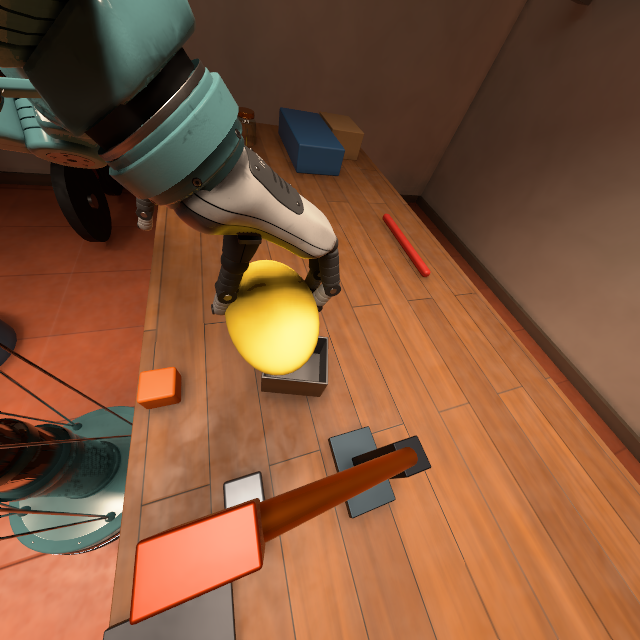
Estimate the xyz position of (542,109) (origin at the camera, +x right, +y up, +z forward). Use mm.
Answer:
(1785, 1689, 1919)

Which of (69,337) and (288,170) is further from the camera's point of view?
(69,337)

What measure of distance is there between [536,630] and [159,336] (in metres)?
0.862

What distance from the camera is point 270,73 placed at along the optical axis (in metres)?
1.857

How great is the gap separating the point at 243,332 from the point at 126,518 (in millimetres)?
404

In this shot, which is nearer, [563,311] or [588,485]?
[588,485]

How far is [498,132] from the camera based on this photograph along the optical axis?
223.6 cm

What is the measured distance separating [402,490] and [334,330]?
372mm

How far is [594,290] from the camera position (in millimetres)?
1765

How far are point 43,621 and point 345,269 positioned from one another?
1.576m

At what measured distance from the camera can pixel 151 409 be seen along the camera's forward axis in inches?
17.89

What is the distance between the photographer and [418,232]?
1033 millimetres

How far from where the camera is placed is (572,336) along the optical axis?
191.3cm

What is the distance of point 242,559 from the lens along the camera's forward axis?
116 mm

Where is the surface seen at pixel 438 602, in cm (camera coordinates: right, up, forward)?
(18.9, -45.0, 38.1)

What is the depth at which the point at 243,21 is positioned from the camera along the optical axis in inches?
63.69

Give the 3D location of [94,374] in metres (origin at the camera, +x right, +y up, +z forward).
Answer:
(-1.203, -0.291, 1.276)

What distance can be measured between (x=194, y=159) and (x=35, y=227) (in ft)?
8.816

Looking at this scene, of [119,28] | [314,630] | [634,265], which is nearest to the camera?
[119,28]

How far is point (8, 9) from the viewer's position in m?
0.067

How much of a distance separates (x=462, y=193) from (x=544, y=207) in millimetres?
858

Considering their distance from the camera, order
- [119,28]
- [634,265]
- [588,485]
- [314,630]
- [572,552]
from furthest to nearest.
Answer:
[634,265], [588,485], [572,552], [314,630], [119,28]

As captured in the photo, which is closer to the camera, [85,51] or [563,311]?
[85,51]
